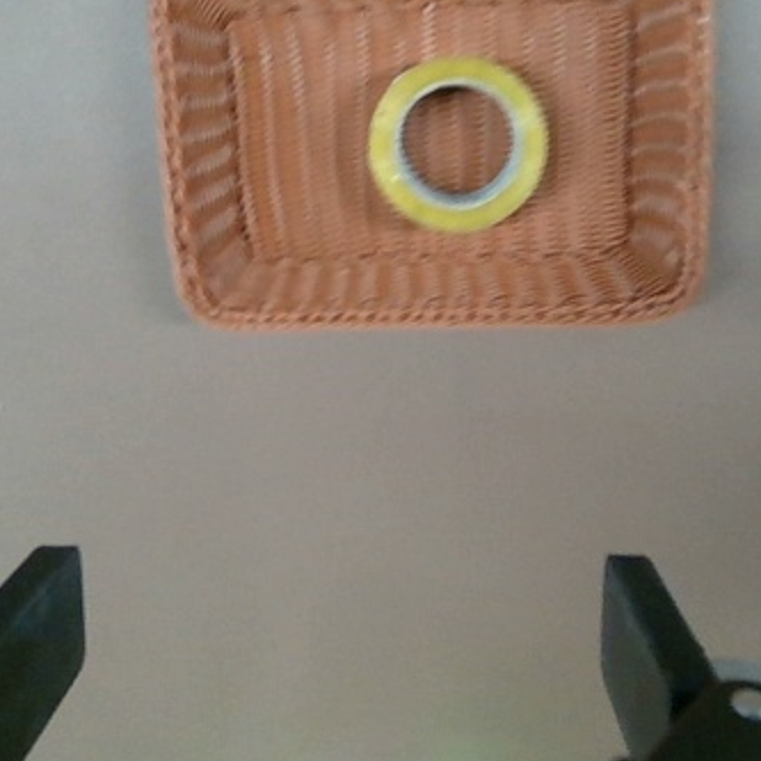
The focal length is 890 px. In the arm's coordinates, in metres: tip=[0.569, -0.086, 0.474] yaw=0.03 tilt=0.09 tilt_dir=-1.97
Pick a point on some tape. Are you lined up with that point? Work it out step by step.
Tape: at (442, 211)
Going straight down, the gripper lands at: (412, 239)
Error right in the picture: about 0.021 m
Error up in the picture: about 0.024 m
Picture right, in the arm's axes = (cos(yaw), sin(yaw)) = (cos(0.03), sin(0.03)) = (1.000, 0.030)
Picture up, in the arm's axes = (-sin(yaw), cos(yaw)) = (-0.030, 1.000)
Move = error right * picture right + error up * picture up = 0.021 * (1.000, 0.030) + 0.024 * (-0.030, 1.000) = (0.020, 0.025) m
Goal = tip + move = (0.569, -0.086) + (0.020, 0.025) = (0.589, -0.061) m
Distance to move = sqrt(0.020^2 + 0.025^2) = 0.032 m
Lined up (within 0.02 m)? 0.032 >= 0.02, so no
